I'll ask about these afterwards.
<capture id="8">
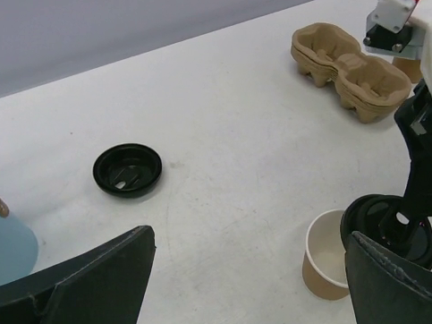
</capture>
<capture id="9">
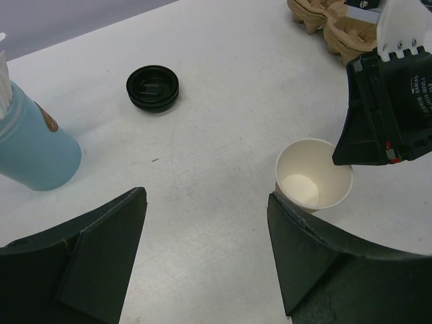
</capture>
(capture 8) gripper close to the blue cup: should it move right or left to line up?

Left.

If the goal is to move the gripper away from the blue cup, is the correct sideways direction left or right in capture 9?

Right.

